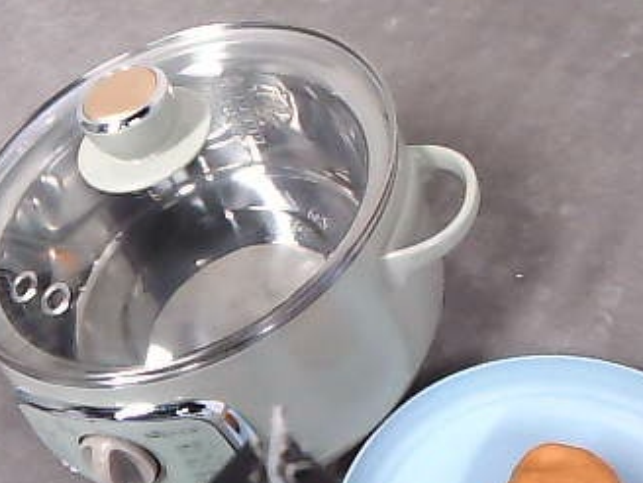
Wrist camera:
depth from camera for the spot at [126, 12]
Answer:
Around 83.9 centimetres
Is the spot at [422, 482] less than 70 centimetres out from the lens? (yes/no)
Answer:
Yes
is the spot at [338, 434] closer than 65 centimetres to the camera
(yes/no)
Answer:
Yes
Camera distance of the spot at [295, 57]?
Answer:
Around 49.8 centimetres
